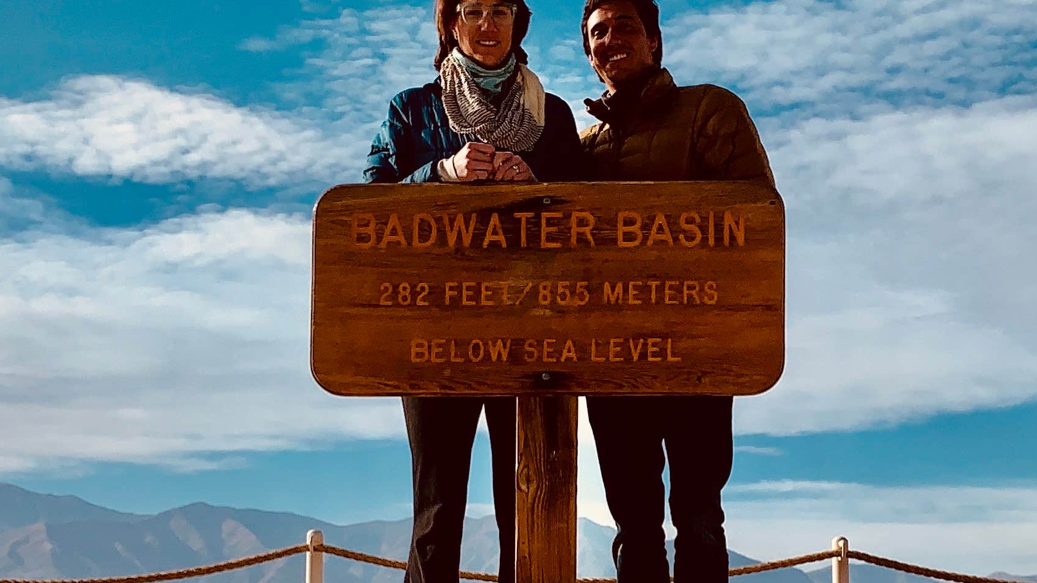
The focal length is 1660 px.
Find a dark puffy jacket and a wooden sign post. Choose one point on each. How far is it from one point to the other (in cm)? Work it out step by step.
Dark puffy jacket: pixel (438, 141), depth ≈ 379.0 cm
Wooden sign post: pixel (550, 334), depth ≈ 361.7 cm
Gap across the image ≈ 52.8 cm
Depth gap = 379.0 − 361.7 = 17.3 cm
Total distance = √(gap across the image² + depth gap²) = √(52.8² + 17.3²) = 55.6 cm
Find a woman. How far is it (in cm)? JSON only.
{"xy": [438, 436], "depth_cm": 376.3}
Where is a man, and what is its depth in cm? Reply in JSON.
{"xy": [661, 426], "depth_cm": 382.8}
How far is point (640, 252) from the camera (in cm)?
360.9
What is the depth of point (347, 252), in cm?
365.5
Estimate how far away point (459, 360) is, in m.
3.644
